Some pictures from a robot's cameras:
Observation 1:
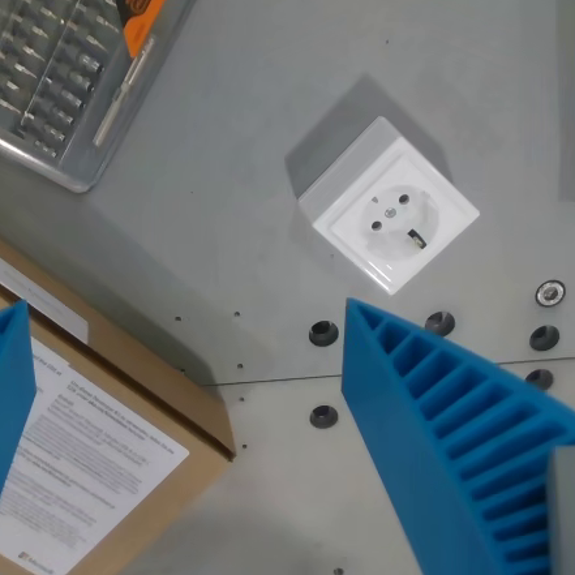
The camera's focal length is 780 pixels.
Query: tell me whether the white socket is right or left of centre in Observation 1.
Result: Right
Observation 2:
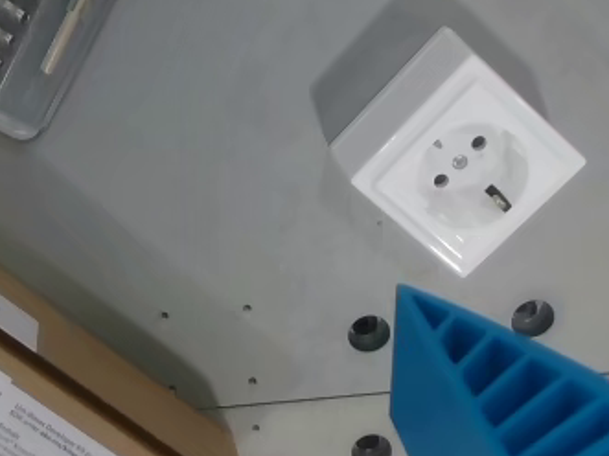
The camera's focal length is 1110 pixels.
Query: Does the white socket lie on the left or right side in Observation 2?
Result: Right
